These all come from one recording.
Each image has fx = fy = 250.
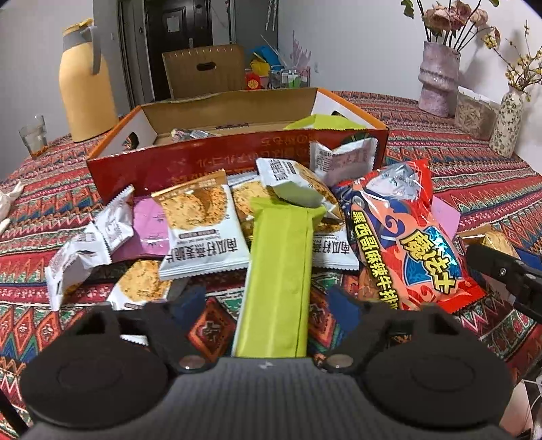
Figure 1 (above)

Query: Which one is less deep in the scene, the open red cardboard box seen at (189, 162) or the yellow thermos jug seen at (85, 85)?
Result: open red cardboard box
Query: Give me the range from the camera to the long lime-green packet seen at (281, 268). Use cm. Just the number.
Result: 14.5
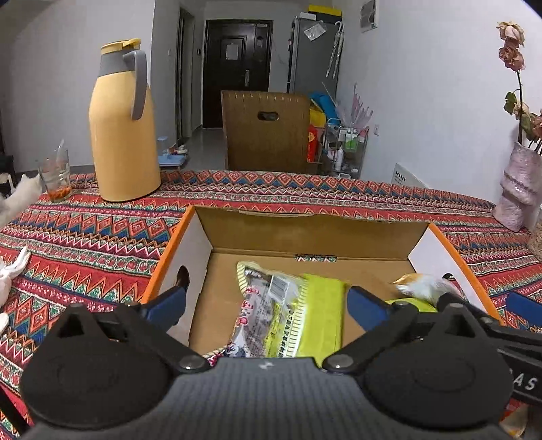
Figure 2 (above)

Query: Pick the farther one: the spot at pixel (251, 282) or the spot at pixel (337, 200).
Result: spot at pixel (337, 200)
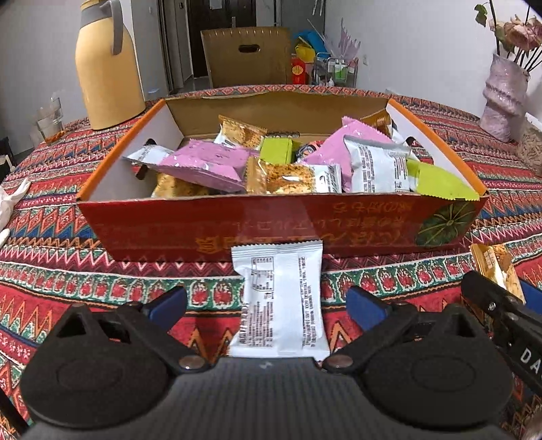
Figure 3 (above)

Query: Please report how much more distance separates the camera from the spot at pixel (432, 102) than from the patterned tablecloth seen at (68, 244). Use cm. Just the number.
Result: 36.3
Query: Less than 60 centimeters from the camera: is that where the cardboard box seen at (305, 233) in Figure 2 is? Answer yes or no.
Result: yes
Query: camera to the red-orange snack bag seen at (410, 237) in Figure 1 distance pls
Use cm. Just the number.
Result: 16.9
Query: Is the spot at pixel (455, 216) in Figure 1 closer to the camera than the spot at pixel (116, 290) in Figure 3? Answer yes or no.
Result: no
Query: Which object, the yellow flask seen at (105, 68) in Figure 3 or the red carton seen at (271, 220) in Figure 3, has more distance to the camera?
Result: yellow flask
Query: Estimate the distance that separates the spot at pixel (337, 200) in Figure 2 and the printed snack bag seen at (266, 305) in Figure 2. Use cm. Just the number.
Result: 32.1
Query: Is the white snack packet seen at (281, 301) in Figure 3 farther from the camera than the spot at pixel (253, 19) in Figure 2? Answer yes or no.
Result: no
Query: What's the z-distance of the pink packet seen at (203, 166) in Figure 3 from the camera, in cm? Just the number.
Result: 18.1
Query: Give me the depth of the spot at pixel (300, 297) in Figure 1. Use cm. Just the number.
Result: 13.5
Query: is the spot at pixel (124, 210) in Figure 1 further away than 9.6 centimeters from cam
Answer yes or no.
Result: yes
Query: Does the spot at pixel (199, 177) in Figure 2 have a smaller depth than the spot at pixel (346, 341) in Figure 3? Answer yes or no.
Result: no
